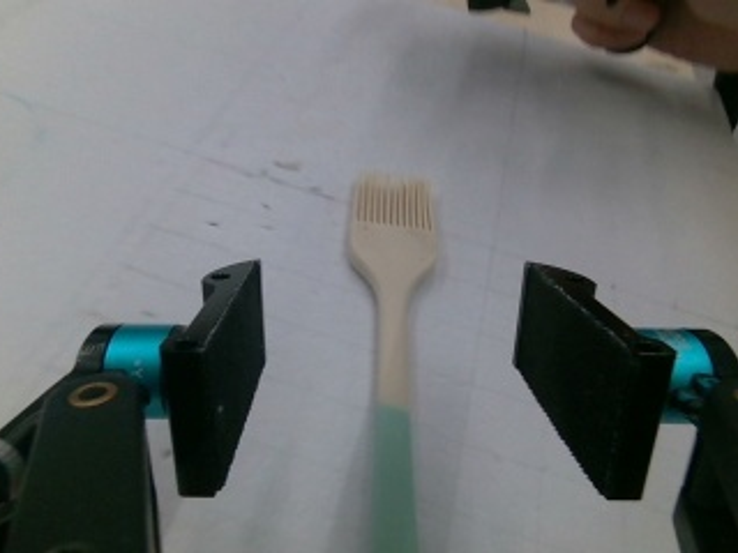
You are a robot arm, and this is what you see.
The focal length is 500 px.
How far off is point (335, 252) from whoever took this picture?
It's 18.1 cm away.

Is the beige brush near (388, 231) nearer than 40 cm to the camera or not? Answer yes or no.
Yes

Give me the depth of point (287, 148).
Around 21.2 cm.

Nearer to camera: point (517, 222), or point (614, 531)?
Point (614, 531) is in front.

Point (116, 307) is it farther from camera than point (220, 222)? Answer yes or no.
No

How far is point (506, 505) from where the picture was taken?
I'd say 13.8 cm.

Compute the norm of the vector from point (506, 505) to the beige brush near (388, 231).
About 10.0 cm apart.

